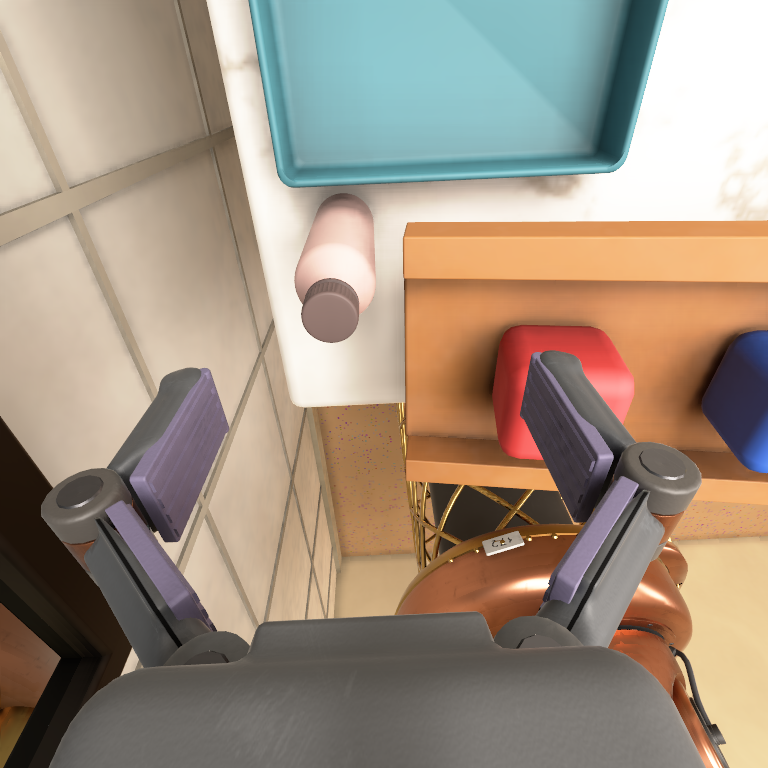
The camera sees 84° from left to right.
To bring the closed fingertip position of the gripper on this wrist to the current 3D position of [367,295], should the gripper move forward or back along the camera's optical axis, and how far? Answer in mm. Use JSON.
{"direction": "forward", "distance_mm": 49}

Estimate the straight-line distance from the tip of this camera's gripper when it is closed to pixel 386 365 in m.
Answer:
0.195

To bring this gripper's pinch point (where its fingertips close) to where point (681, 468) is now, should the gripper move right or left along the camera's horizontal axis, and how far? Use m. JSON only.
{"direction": "right", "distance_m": 0.065}

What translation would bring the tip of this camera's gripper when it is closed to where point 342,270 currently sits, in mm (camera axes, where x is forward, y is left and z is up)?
(38, 13, 48)

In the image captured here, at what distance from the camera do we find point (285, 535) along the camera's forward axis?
1.060 metres

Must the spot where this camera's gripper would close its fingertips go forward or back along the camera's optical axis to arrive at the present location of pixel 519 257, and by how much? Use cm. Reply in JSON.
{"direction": "forward", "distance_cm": 3.5}

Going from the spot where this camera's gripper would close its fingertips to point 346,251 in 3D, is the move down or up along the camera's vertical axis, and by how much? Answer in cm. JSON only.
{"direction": "up", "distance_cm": 5.7}

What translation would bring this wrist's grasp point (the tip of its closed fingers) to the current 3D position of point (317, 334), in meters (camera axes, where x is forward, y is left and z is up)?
(0.030, 0.022, 0.021)

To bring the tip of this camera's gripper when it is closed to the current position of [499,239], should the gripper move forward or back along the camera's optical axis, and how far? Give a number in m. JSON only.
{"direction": "forward", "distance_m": 0.032}

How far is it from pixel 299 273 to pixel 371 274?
0.031 metres

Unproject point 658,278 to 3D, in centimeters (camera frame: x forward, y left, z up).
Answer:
(17.0, -10.9, 4.2)

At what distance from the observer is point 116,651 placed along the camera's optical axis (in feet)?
1.027

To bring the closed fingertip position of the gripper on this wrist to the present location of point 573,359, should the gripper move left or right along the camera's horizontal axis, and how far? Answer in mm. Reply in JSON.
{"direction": "right", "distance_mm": 58}

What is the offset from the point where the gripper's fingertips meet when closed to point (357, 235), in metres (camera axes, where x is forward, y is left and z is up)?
(0.061, 0.009, 0.070)

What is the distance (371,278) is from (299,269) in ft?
0.101

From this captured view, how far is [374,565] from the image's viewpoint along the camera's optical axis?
79.54 inches

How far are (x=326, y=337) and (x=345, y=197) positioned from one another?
119mm

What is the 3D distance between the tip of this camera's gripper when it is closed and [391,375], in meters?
0.201

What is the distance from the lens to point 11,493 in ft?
0.761

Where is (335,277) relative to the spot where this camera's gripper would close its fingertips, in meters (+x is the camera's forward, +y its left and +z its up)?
(0.036, 0.016, 0.045)
